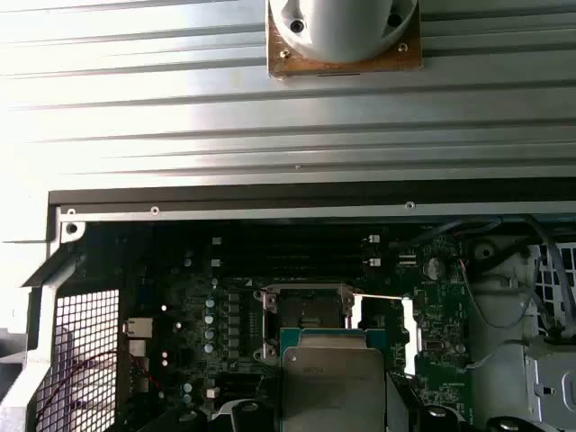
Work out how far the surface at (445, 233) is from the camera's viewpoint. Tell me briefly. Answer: 327 mm from the camera.
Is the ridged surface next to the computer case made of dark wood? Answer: No, the ridged surface is silvery metal.
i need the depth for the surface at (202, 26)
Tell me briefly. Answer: Estimated at 394 mm.
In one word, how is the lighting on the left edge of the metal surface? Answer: Overexposed
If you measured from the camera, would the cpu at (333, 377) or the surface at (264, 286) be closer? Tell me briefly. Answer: I'd say the cpu at (333, 377).
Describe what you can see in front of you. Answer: An open black computer case with a green circuit board inside lies beside a ridged, silvery metal surface. A processor with a metal lid is held near the board's socket, and a rounded grey base is bolted to a copper-coloured plate on the metal surface. There are also cables and a metal mesh panel in the case.
